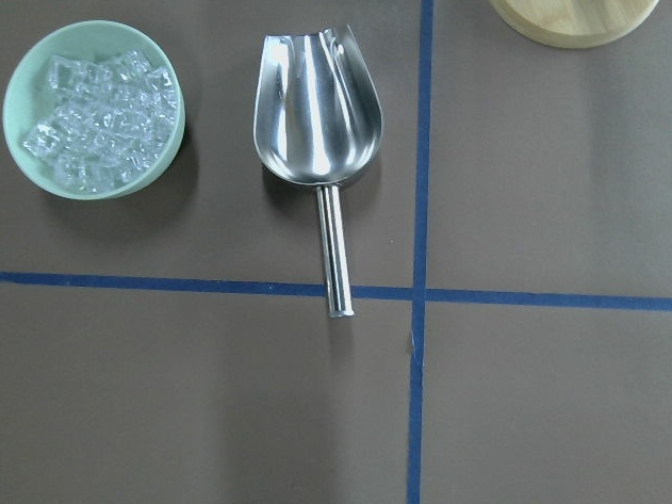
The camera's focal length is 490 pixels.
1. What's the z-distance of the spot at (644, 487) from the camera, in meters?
0.367 metres
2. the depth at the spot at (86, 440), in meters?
0.397 metres
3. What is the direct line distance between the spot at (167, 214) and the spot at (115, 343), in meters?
0.113 metres
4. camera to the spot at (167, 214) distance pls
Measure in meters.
0.408 metres
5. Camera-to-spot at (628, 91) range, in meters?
0.394 metres
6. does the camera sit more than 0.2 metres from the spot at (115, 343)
Yes
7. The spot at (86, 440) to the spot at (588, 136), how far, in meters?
0.471 metres
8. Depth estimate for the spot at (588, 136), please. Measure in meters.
0.393 metres
